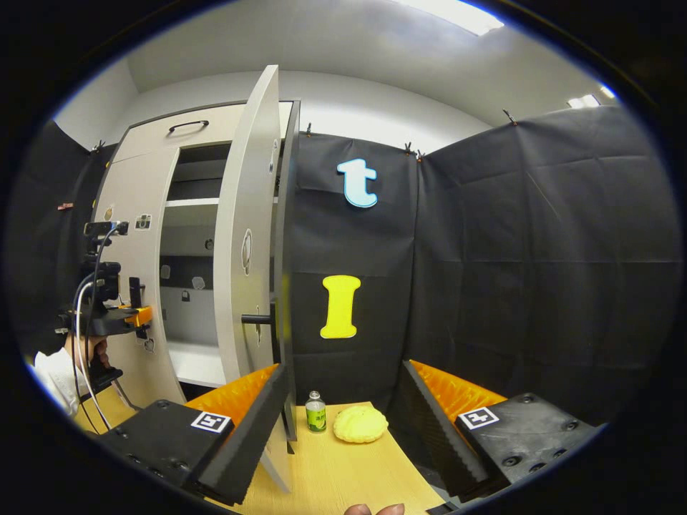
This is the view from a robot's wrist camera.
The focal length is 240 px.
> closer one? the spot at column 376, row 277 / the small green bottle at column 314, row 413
small green bottle at column 314, row 413
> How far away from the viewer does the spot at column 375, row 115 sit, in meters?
1.193
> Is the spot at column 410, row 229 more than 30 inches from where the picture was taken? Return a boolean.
true
